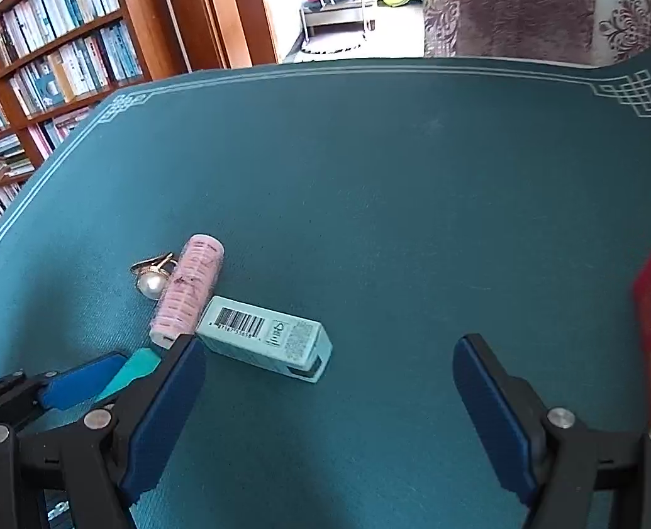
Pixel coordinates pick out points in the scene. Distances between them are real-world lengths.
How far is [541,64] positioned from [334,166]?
0.295 meters

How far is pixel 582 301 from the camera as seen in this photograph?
18.6 centimetres

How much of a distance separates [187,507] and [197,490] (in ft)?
0.036

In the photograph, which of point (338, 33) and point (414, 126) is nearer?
point (414, 126)

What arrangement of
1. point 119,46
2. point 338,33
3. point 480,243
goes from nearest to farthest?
point 480,243, point 119,46, point 338,33

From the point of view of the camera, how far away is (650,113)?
10.62 inches

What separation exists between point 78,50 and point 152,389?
1456 millimetres

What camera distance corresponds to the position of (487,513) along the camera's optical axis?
0.134 m

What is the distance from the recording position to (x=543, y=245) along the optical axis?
214 mm

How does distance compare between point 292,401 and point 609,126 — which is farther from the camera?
point 609,126

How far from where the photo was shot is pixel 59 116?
119.5 cm

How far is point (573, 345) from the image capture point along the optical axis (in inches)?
6.79

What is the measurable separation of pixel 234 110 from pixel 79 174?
0.197m

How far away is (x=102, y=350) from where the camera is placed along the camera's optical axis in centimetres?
22.2

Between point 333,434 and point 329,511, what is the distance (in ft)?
0.125

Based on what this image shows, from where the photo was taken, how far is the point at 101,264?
27.2 centimetres

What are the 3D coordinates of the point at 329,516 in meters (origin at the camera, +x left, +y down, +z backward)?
(-0.001, 0.113, -0.148)

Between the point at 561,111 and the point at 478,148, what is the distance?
11.6 centimetres

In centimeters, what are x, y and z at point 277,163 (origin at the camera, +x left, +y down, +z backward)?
(4.0, -8.2, -30.7)

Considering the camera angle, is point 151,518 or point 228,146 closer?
point 151,518

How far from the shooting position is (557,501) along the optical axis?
49 millimetres

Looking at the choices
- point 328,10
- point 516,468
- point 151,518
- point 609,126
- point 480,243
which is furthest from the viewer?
point 328,10

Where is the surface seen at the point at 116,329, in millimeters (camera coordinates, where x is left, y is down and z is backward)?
(139, 46, -231)
